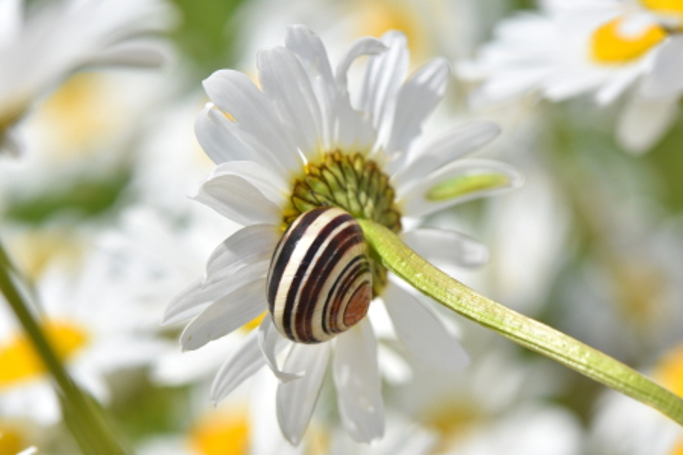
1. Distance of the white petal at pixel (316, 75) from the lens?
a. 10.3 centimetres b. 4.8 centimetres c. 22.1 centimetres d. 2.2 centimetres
c
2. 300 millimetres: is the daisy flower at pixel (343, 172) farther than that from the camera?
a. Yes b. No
b
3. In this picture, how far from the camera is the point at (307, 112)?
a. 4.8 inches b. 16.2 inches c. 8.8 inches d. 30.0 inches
c
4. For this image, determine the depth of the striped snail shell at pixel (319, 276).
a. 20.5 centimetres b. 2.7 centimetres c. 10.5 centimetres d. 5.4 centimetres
a
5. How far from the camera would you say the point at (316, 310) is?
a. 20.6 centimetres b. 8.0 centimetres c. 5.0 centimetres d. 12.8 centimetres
a
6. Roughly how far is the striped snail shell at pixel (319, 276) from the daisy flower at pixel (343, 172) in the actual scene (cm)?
2.9 centimetres
